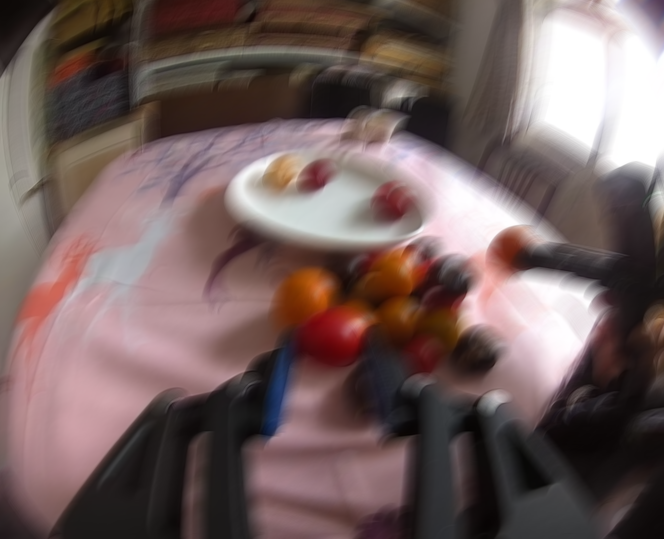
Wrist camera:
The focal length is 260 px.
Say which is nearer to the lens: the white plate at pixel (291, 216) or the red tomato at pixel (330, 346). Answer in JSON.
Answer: {"estimate": "red tomato"}
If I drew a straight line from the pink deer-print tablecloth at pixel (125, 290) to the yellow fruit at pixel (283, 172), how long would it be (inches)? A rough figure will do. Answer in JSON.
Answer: {"estimate_in": 10}
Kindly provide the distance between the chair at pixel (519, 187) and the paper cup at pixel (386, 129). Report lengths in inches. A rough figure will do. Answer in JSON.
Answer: {"estimate_in": 26}
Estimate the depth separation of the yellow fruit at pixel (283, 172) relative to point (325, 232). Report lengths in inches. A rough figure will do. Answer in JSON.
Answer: {"estimate_in": 2}
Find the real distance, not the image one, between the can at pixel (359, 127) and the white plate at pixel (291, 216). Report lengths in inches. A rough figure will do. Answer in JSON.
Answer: {"estimate_in": 16}
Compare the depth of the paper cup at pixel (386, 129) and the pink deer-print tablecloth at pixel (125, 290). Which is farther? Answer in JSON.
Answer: {"estimate": "paper cup"}
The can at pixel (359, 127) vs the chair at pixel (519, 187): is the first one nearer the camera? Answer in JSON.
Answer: {"estimate": true}
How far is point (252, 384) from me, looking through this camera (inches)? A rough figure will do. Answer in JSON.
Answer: {"estimate_in": 3}
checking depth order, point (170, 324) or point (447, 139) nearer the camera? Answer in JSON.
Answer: {"estimate": "point (170, 324)"}
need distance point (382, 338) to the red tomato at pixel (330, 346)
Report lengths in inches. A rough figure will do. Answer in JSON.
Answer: {"estimate_in": 3}
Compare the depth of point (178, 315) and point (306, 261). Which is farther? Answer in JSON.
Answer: {"estimate": "point (306, 261)"}
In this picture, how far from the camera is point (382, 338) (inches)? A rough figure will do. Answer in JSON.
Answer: {"estimate_in": 7}
